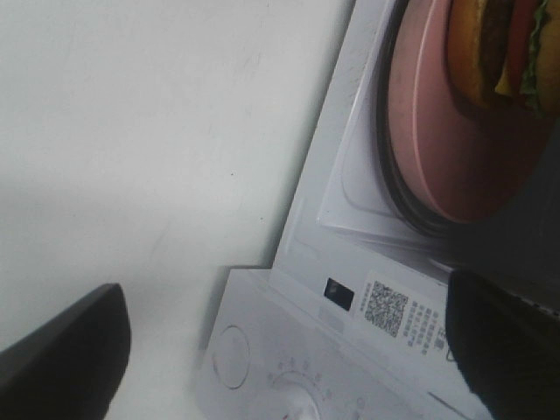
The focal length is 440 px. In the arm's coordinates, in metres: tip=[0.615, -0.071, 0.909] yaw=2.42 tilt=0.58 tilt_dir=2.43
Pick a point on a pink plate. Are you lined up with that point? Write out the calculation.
Pink plate: at (465, 157)
Spot straight below the gripper: (119, 165)
Error right in the image ≈ 0.234 m
Error up in the image ≈ -0.016 m
Image right, in the arm's axes = (cos(yaw), sin(yaw)) = (cos(2.42), sin(2.42)) = (-0.751, 0.661)
Image up, in the arm's axes = (-sin(yaw), cos(yaw)) = (-0.661, -0.751)
Move = error right · image right + error up · image up = 0.234 · (-0.751, 0.661) + (-0.016) · (-0.661, -0.751) = (-0.165, 0.167) m
New position = tip + move = (0.615, -0.071) + (-0.165, 0.167) = (0.450, 0.096) m
Length of the move = √((-0.165)² + 0.167²) = 0.235 m
Lined up (within 0.02 m)? 0.235 ≥ 0.02, so no
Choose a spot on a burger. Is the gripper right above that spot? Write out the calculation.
Burger: at (502, 41)
Spot straight below the gripper: (119, 165)
Error right in the image ≈ 0.212 m
Error up in the image ≈ 0.065 m
Image right, in the arm's axes = (cos(yaw), sin(yaw)) = (cos(2.42), sin(2.42)) = (-0.751, 0.661)
Image up, in the arm's axes = (-sin(yaw), cos(yaw)) = (-0.661, -0.751)
Move = error right · image right + error up · image up = 0.212 · (-0.751, 0.661) + 0.065 · (-0.661, -0.751) = (-0.202, 0.091) m
New position = tip + move = (0.615, -0.071) + (-0.202, 0.091) = (0.413, 0.020) m
Length of the move = √((-0.202)² + 0.091²) = 0.222 m
Lined up (within 0.02 m)? 0.222 ≥ 0.02, so no
